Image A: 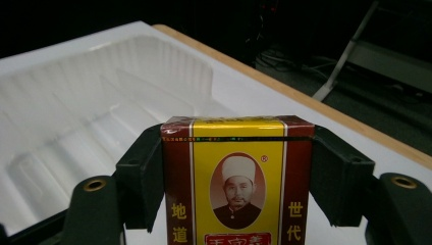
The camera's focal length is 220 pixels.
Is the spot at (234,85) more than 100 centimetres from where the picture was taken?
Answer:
no
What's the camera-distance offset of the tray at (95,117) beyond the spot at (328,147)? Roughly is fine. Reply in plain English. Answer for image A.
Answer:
Depth-wise, the tray at (95,117) exceeds the spot at (328,147) by 24 centimetres.
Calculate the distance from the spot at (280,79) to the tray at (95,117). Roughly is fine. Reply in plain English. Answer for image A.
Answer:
The segment joining the spot at (280,79) and the tray at (95,117) has a length of 157 centimetres.
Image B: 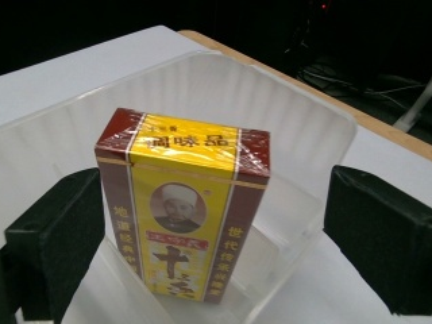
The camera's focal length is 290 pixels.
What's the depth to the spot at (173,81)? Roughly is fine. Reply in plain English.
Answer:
In this image, the depth of the spot at (173,81) is roughly 22 centimetres.
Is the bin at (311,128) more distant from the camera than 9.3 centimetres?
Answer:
yes
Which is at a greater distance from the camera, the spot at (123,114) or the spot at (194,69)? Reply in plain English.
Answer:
Checking the spot at (123,114) against the spot at (194,69), the farther from the camera turns out to be the spot at (194,69).
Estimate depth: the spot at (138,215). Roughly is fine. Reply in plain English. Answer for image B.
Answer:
The spot at (138,215) lies at roughly 12 centimetres from the camera.
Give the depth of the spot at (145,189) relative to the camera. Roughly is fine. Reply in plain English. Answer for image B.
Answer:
The photo places the spot at (145,189) at a depth of 11 centimetres.
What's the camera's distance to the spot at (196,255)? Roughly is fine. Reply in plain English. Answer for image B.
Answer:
The camera is separated from the spot at (196,255) by 14 centimetres.
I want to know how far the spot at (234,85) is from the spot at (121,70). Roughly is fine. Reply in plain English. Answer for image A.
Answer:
The straight-line distance between the spot at (234,85) and the spot at (121,70) is 19 centimetres.
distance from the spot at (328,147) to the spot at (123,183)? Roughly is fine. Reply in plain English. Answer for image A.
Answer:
The spot at (123,183) lies at a distance from the spot at (328,147) of about 6 centimetres.
